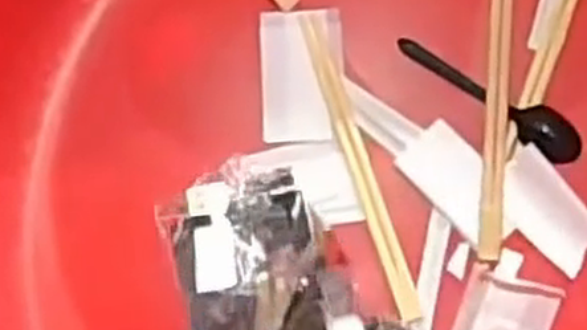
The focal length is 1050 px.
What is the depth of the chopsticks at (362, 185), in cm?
61.1
